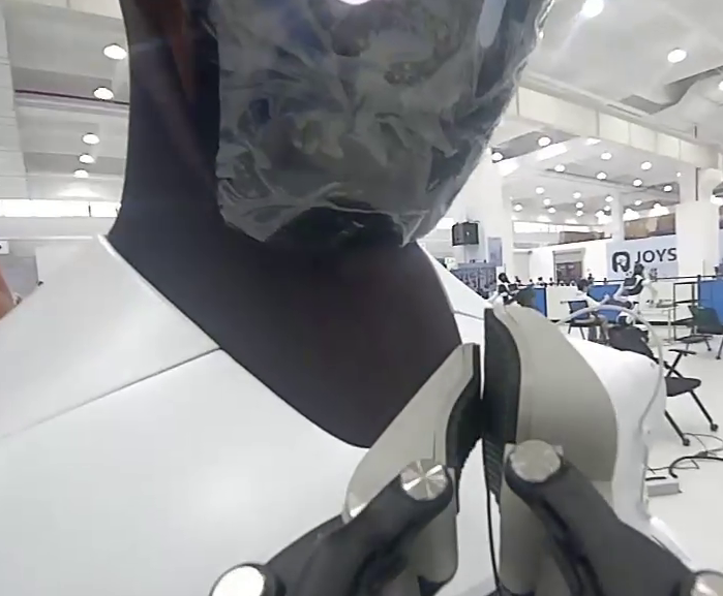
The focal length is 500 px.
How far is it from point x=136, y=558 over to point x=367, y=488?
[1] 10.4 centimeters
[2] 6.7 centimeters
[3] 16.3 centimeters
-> [1] 10.4 centimeters
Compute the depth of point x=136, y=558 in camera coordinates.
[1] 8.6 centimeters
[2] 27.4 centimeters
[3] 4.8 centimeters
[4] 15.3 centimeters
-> [4] 15.3 centimeters
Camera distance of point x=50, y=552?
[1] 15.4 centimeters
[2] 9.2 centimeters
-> [1] 15.4 centimeters
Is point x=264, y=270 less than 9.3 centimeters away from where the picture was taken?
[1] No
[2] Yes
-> [1] No
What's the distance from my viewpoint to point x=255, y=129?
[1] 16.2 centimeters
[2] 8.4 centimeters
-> [1] 16.2 centimeters
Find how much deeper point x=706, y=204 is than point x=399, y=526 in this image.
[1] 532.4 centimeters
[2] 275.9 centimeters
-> [1] 532.4 centimeters
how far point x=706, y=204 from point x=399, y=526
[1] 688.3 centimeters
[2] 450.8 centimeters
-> [1] 688.3 centimeters
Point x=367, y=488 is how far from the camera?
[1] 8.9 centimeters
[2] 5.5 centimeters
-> [1] 8.9 centimeters
